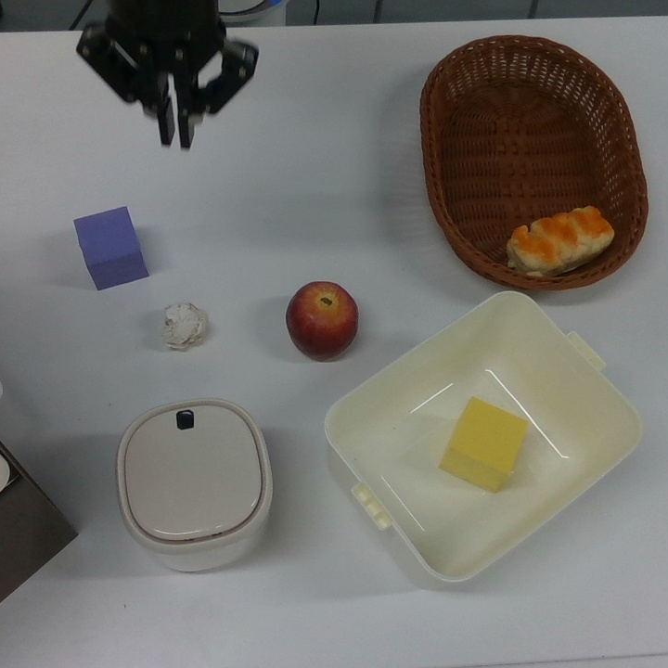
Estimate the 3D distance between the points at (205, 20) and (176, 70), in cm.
5.1
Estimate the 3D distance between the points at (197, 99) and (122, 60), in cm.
6.1
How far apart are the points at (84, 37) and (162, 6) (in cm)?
9.5
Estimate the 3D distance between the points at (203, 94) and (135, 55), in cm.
6.2
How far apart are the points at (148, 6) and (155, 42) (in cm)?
5.6
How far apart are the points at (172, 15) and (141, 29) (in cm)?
2.3
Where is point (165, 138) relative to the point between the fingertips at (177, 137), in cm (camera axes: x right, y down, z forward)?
-0.8, 0.3, -1.0
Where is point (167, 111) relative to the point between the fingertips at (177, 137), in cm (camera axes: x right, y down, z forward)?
-0.5, -1.5, -2.2
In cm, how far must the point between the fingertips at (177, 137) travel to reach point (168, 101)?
3.2
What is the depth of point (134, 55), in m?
0.57
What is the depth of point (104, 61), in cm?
59.4
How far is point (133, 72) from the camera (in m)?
0.62
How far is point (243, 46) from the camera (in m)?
0.58
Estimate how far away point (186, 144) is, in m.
0.66
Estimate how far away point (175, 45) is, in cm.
56.6
